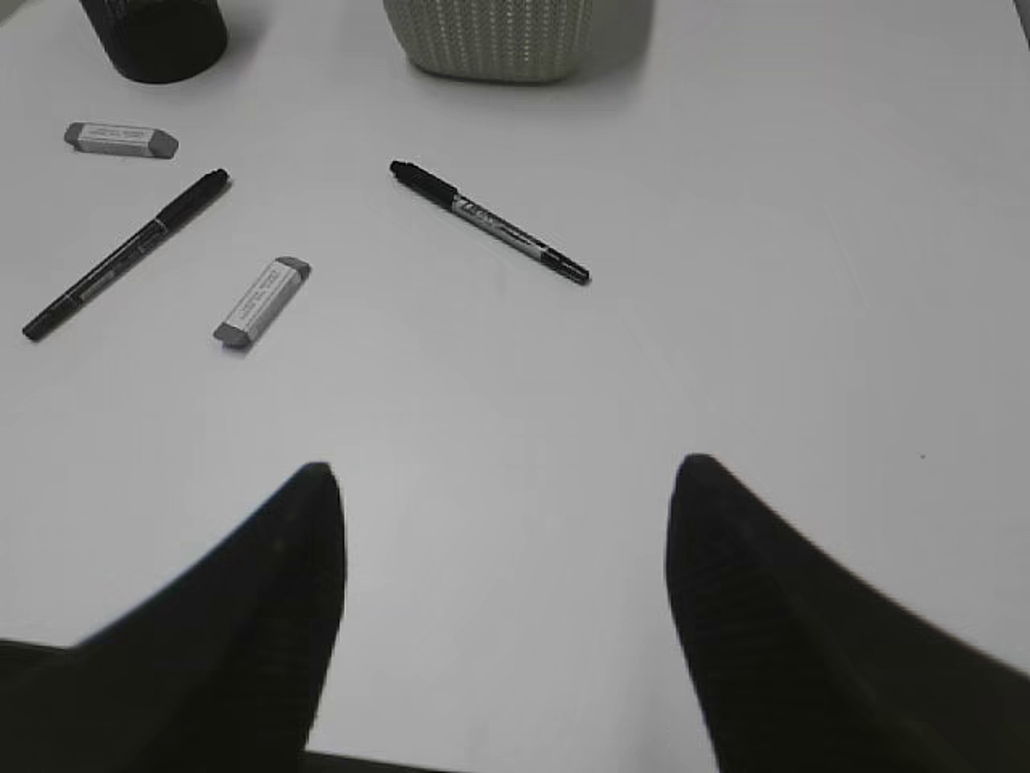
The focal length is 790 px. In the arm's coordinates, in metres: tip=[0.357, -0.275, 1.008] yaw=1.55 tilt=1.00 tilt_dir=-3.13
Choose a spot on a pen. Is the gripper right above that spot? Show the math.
Pen: at (416, 177)
Spot straight below the gripper: (532, 734)
Offset right in the picture ≈ -0.059 m
Offset up in the picture ≈ 0.292 m
Picture right, in the arm's axes = (cos(yaw), sin(yaw)) = (cos(1.55), sin(1.55)) = (0.021, 1.000)
Picture up, in the arm's axes = (-sin(yaw), cos(yaw)) = (-1.000, 0.021)
Move = offset right · picture right + offset up · picture up = -0.059 · (0.021, 1.000) + 0.292 · (-1.000, 0.021) = (-0.293, -0.053) m
Target = tip + move = (0.357, -0.275) + (-0.293, -0.053) = (0.064, -0.328) m
Distance to move = √((-0.293)² + (-0.053)²) = 0.298 m
Lined up (within 0.02 m)? 0.298 ≥ 0.02, so no
